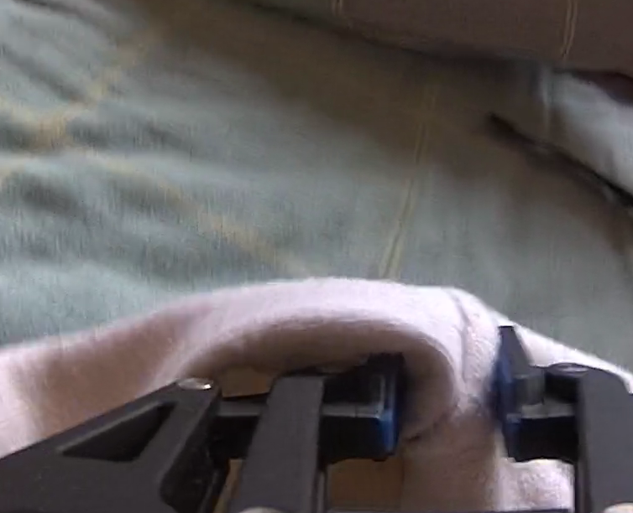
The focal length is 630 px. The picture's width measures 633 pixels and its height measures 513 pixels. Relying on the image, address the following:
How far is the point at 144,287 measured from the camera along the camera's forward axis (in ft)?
0.734

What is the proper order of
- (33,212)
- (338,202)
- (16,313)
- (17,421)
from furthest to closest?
(338,202)
(33,212)
(16,313)
(17,421)

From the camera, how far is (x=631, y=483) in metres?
0.064

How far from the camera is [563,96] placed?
0.411 meters

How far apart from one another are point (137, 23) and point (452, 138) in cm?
19.0

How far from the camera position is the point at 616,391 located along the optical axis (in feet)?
0.284

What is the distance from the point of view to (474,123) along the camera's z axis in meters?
0.364

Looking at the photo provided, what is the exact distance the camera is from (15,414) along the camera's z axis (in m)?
0.153

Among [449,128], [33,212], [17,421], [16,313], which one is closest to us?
[17,421]

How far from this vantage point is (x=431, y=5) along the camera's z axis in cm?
36.5

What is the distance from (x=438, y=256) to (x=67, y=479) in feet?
0.761

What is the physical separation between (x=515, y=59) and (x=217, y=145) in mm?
232

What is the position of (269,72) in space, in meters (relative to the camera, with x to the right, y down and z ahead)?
(-0.027, -0.099, 0.331)

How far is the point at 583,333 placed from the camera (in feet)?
0.920

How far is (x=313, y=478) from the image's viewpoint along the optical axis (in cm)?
7.3

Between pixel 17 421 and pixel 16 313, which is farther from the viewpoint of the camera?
pixel 16 313

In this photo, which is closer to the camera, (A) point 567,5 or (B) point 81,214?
(B) point 81,214

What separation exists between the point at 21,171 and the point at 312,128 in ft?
0.482

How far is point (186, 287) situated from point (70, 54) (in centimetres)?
14.2

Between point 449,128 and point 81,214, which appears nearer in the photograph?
point 81,214

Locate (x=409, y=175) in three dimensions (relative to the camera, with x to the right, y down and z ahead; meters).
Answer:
(0.047, -0.041, 0.314)

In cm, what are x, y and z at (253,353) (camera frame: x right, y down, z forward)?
(-1.2, 1.8, 11.3)
